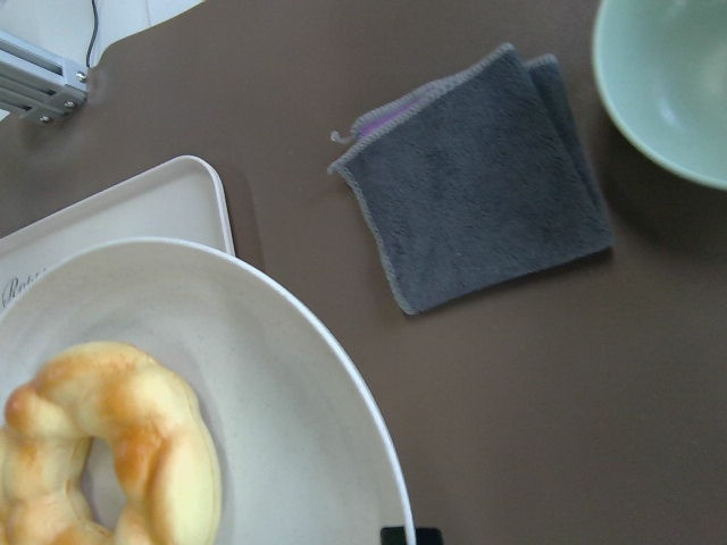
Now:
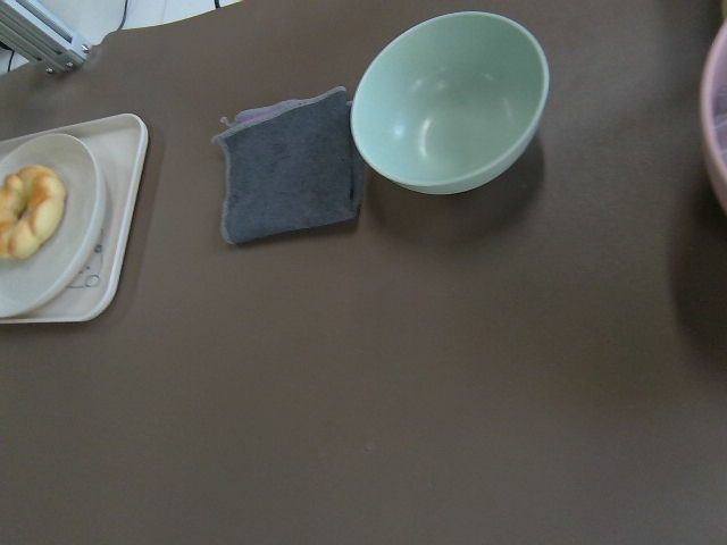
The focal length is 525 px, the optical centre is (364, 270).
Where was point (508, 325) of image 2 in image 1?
out of view
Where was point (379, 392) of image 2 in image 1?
out of view
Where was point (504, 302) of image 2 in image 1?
out of view
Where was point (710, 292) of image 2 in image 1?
out of view
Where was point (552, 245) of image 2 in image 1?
out of view
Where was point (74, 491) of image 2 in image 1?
out of view
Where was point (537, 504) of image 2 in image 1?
out of view
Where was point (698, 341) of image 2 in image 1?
out of view
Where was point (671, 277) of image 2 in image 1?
out of view
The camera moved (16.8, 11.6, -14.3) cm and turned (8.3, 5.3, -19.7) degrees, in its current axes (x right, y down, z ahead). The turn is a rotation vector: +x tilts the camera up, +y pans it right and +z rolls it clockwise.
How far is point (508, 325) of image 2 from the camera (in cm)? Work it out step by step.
Match in image 1: out of view, so can't triangulate
Depth ~ 31.2 cm
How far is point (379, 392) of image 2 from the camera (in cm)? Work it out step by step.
Match in image 1: out of view, so can't triangulate
Depth ~ 33.5 cm
